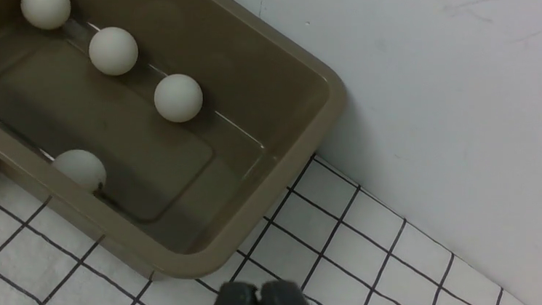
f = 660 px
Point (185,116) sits 21.1 inches from the camera.
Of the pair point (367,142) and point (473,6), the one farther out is point (367,142).
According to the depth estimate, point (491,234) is 21.2 inches from the camera.
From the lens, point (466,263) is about 22.4 inches away.
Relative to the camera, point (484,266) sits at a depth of 22.2 inches.
